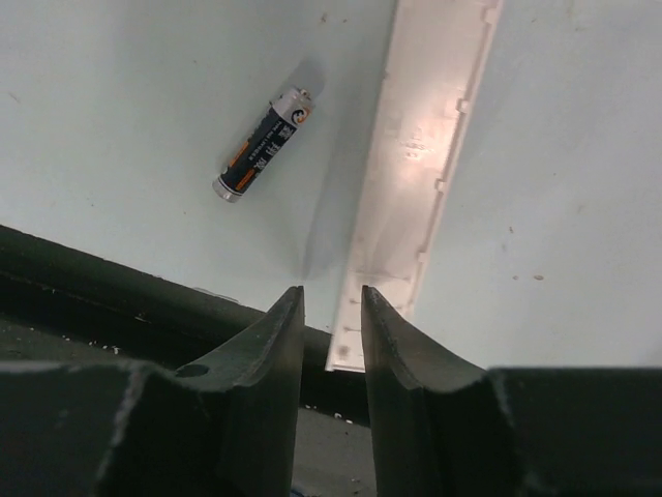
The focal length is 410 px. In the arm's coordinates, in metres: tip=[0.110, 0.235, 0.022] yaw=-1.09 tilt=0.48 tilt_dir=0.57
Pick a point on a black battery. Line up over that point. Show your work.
Black battery: pixel (288, 113)
Going straight down, the gripper lands at: (333, 284)
Gap right in the picture ≈ -0.013 m
Gap up in the picture ≈ 0.064 m
Picture right, in the arm's axes = (cos(yaw), sin(yaw)) = (cos(-1.09), sin(-1.09)) = (0.462, -0.887)
Picture up, in the arm's axes = (-sin(yaw), cos(yaw)) = (0.887, 0.462)
Move = gap right × picture right + gap up × picture up = -0.013 × (0.462, -0.887) + 0.064 × (0.887, 0.462) = (0.051, 0.041) m
New position = tip + move = (0.110, 0.235) + (0.051, 0.041) = (0.161, 0.276) m
Distance to move = √(0.051² + 0.041²) = 0.065 m
Lined up already (within 0.02 m)? 0.065 ≥ 0.02, so no
